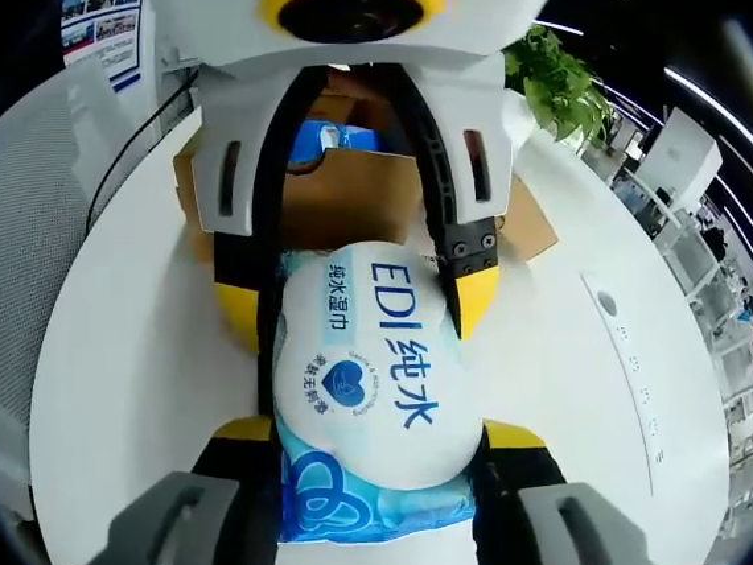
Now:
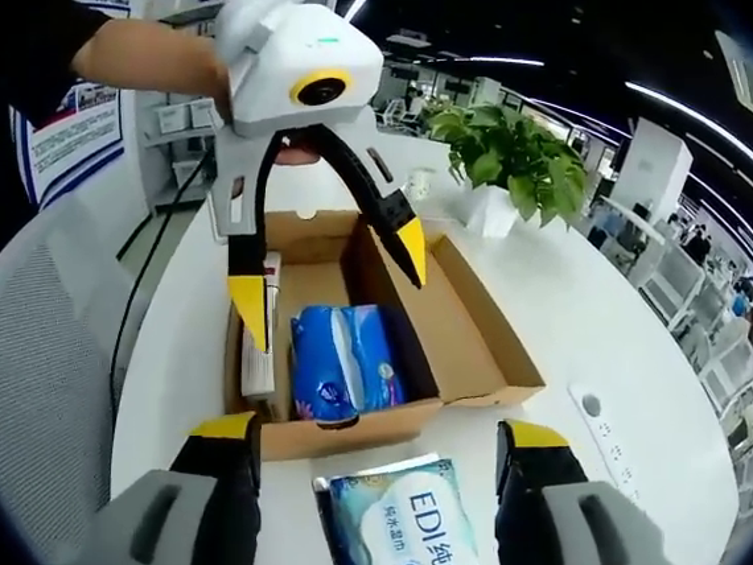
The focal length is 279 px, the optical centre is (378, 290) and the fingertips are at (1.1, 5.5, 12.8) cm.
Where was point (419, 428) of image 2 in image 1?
[404, 222]
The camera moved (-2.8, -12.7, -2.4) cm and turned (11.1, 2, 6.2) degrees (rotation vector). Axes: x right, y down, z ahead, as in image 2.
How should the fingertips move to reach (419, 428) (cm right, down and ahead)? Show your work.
Same point in image 1: (404, 222)
Lens distortion: too large to triangulate
Depth ≈ 21.3 cm
Right of the camera ≈ 3.4 cm
Down from the camera ≈ 11.6 cm
From the fingertips = (right, down, depth) − fingertips = (3.4, 11.6, 21.3) − (1.1, 5.5, 12.8) = (2.3, 6.1, 8.5) cm
Between the fingers? no
